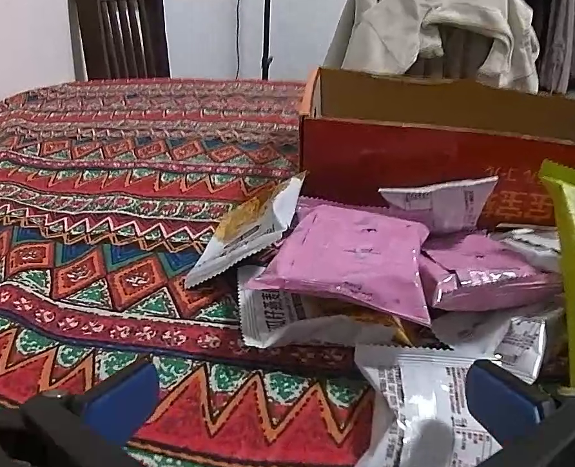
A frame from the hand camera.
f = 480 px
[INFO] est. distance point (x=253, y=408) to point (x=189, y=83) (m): 0.642
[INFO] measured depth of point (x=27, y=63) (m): 0.700
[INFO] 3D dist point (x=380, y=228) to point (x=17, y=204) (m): 0.267
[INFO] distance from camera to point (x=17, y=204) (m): 0.323
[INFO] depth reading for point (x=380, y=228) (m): 0.231
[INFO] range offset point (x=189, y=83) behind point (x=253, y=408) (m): 0.547
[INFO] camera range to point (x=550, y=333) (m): 0.195
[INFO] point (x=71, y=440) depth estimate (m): 0.072
